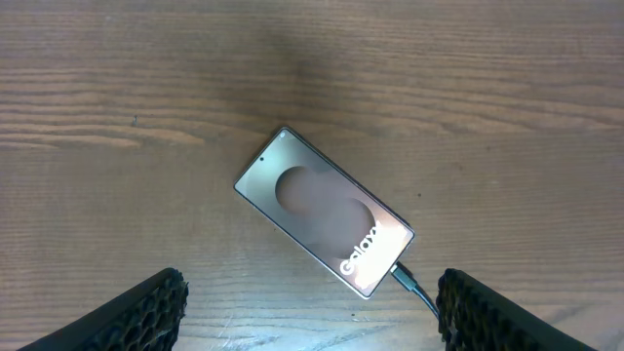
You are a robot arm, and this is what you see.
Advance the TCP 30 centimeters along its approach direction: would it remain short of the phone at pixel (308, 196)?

no

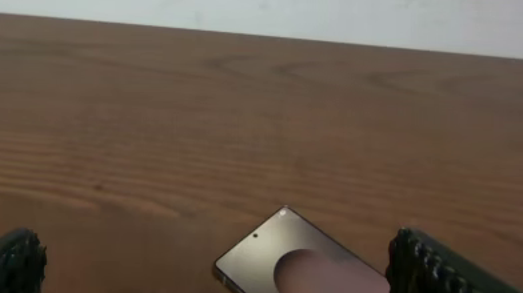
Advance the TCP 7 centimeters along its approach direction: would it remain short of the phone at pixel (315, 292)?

yes

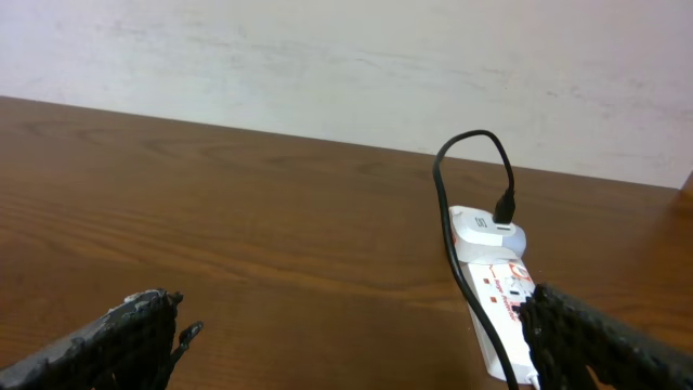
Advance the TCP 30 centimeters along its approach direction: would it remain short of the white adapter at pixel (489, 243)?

no

